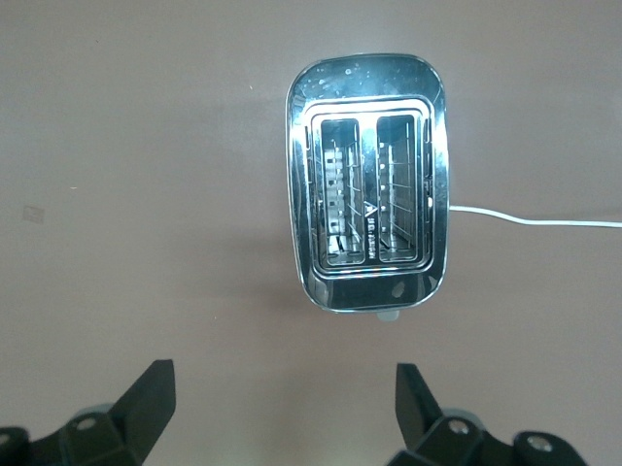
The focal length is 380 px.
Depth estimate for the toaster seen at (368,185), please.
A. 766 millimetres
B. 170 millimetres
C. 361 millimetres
C
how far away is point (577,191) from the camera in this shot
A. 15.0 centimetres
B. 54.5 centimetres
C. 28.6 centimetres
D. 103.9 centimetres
B
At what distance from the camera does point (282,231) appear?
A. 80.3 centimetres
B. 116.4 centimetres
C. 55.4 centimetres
C
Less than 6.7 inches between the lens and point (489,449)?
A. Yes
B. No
A
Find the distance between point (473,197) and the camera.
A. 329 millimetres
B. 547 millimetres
B
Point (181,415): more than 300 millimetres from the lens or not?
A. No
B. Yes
B
